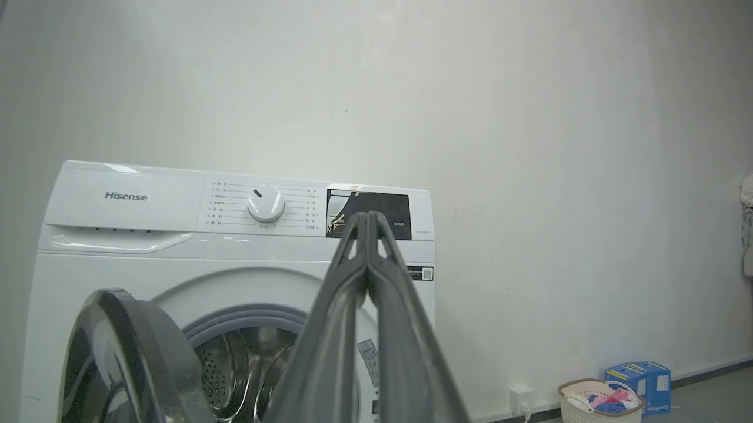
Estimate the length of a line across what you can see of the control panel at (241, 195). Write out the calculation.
Physical span ≈ 9.7 cm
Opposite edges: (238, 234), (243, 174)
Span in pixels = √((243 − 238)² + (234 − 174)²) = 60 px
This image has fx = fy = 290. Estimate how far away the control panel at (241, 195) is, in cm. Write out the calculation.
Depth = focal length × physical span / span in pixels = 290 × 9.7 / 60 = 46.9 cm
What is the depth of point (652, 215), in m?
1.322
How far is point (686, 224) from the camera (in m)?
1.364
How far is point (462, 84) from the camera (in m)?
1.177
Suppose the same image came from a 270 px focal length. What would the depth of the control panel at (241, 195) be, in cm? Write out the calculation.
Depth = focal length × physical span / span in pixels = 270 × 9.7 / 60 = 43.6 cm
